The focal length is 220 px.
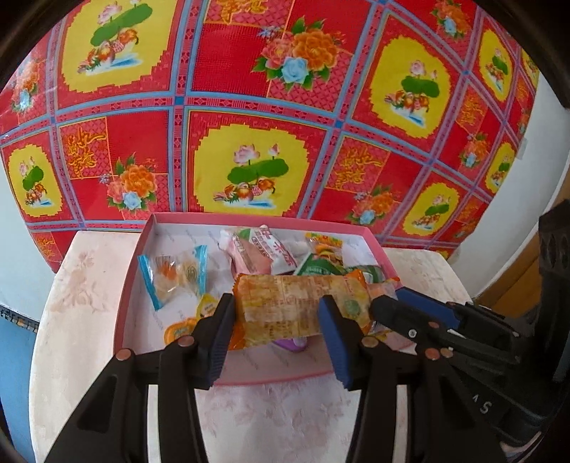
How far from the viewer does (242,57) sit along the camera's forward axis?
0.13m

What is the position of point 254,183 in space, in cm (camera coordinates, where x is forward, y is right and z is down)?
(21.9, -2.2, -6.1)

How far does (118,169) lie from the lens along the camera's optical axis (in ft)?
0.55

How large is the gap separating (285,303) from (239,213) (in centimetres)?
14.6

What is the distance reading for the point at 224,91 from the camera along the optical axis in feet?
0.48

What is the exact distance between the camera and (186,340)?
76 mm

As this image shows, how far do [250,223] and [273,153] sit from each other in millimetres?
88

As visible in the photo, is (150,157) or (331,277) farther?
(150,157)

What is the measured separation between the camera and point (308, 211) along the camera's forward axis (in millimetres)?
258

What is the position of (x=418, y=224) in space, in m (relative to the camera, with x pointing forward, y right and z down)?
(0.305, 0.236, -0.031)

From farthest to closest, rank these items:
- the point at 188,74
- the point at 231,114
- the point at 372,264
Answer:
the point at 372,264 → the point at 231,114 → the point at 188,74

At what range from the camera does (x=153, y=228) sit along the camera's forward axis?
214mm

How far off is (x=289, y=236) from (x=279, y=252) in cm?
5.5

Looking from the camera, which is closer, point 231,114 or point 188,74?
point 188,74

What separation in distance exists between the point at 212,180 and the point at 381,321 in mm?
193

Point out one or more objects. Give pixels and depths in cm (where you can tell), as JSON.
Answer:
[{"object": "shallow pink cardboard tray", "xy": [121, 313], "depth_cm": 13.1}, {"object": "long orange crinkly cracker packet", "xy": [285, 303], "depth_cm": 12.2}, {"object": "pale floral tablecloth", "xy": [71, 321]}]

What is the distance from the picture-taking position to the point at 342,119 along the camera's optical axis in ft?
0.58

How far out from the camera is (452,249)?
1.316 feet
